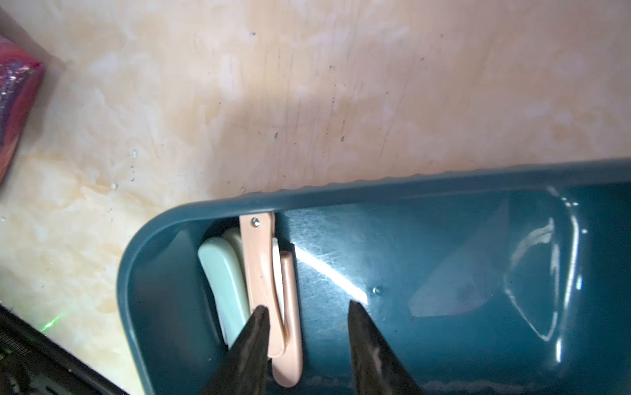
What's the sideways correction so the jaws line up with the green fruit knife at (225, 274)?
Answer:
My estimate is 53 mm to the left.
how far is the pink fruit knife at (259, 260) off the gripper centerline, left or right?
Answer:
Around 31 mm to the left.
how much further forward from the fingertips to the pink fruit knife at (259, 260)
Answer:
38 mm from the fingertips.
